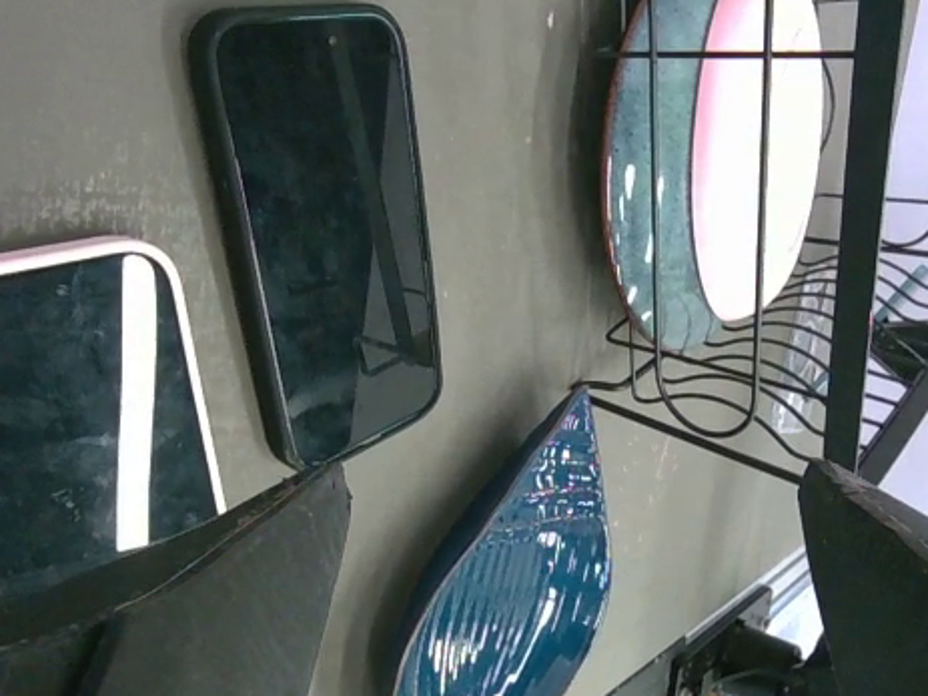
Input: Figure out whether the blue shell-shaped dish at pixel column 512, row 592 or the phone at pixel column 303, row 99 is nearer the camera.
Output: The phone is in front.
